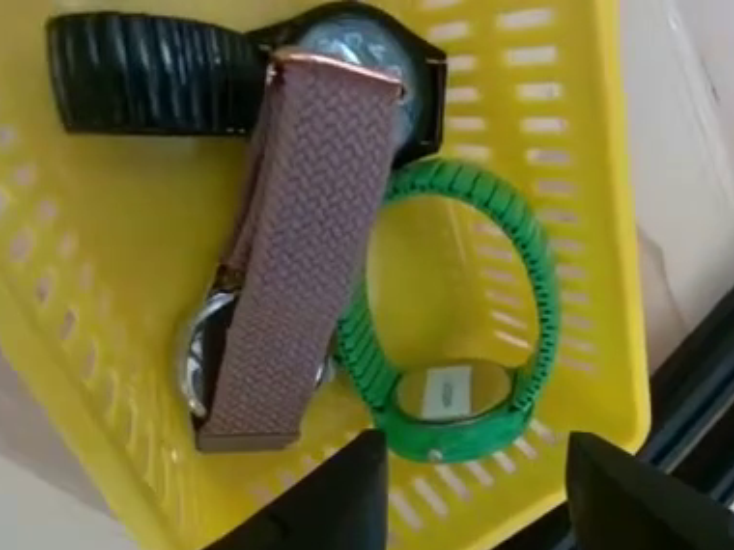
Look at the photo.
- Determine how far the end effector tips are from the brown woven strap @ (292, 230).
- 0.055 m.
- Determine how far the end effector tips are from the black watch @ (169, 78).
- 0.082 m.
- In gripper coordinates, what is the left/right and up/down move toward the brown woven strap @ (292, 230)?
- Left by 0.035 m / up by 0.035 m.
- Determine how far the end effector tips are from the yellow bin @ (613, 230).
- 0.058 m.
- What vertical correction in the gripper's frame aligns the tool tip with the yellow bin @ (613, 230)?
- Up by 0.033 m.
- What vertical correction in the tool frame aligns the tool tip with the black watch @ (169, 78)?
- Up by 0.062 m.
